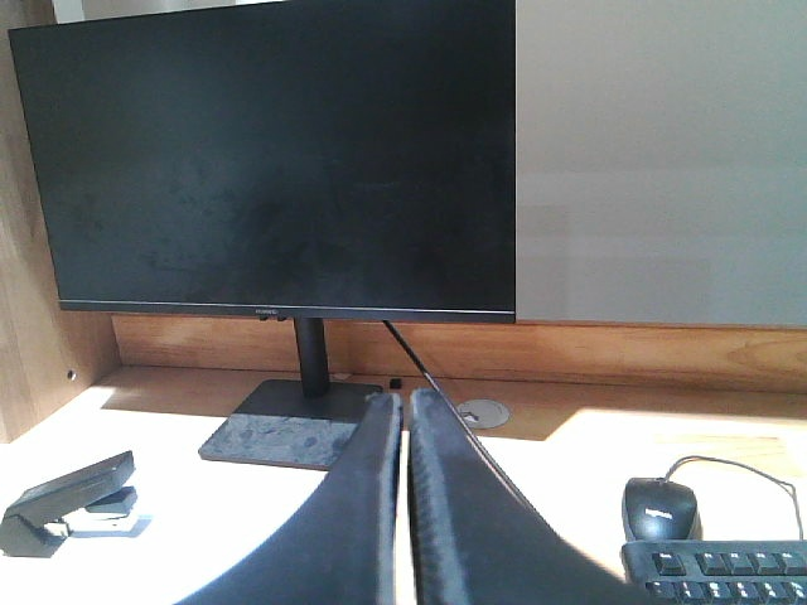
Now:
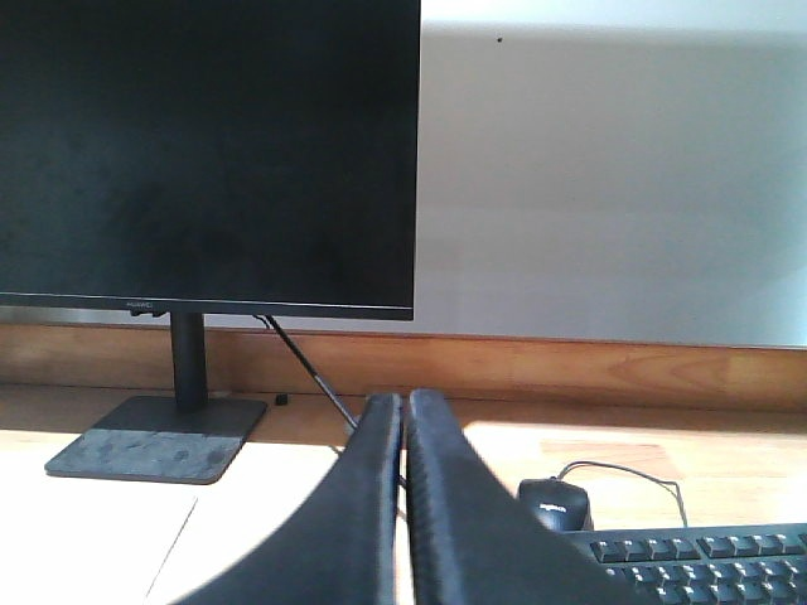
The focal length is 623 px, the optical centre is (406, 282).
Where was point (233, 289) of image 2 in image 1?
[346, 296]
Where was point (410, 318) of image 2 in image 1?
[512, 321]
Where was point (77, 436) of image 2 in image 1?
[223, 421]
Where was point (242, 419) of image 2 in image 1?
[361, 405]
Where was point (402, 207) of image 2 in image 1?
[502, 215]
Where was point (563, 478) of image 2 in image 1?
[671, 476]
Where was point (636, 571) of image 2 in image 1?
[741, 586]
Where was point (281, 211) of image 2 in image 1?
[386, 223]
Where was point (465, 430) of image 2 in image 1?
[572, 417]
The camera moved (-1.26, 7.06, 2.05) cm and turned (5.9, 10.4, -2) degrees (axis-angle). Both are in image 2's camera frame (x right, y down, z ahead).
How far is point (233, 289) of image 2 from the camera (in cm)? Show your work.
In image 1: (346, 296)
Lens distortion: small
With the camera's turn undone = (346, 296) rotated by (-5.9, -10.4, 2) degrees = (226, 358)
Parallax in y = 358 - 289 = 69 px
Pixels from centre = 358 - 282 = 76 px
Depth = (focal length * move down - pixels from centre * move ahead) / parallax = (623 * 7.06 - 76 * 2.05) / 69 = (4398.38 - 155.8) / 69 = 4242.58 / 69 = 61.5 cm
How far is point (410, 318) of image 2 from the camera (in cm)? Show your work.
In image 1: (512, 321)
Lens distortion: small
With the camera's turn undone = (512, 321) rotated by (-5.9, -10.4, 2) degrees = (396, 387)
Parallax in y = 387 - 318 = 69 px
Pixels from centre = 387 - 282 = 105 px
Depth = (focal length * move down - pixels from centre * move ahead) / parallax = (623 * 7.06 - 105 * 2.05) / 69 = (4398.38 - 215.25) / 69 = 4183.13 / 69 = 60.6 cm
